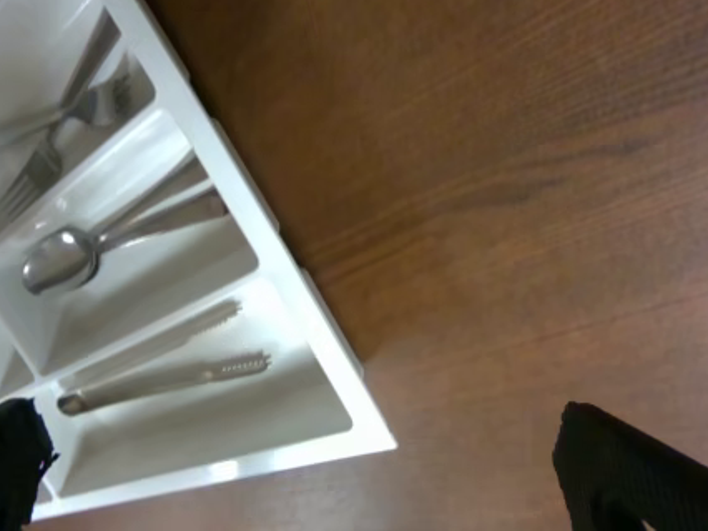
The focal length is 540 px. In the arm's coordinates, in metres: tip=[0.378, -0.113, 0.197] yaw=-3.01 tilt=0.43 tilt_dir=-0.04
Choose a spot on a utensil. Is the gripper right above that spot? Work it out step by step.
Utensil: pixel (95, 397)
Where the gripper would land: (468, 168)
Gap right in the image ≈ -0.278 m
Gap up in the image ≈ -0.223 m
Image right, in the arm's axes = (cos(yaw), sin(yaw)) = (cos(-3.01), sin(-3.01)) = (-0.991, -0.131)
Image up, in the arm's axes = (-sin(yaw), cos(yaw)) = (0.131, -0.991)
Move = gap right × image right + gap up × image up = -0.278 × (-0.991, -0.131) + (-0.223) × (0.131, -0.991) = (0.246, 0.257) m
Target = tip + move = (0.378, -0.113) + (0.246, 0.257) = (0.624, 0.144) m
Distance to move = √(0.246² + 0.257²) = 0.356 m
Lined up (within 0.02 m)? 0.356 ≥ 0.02, so no
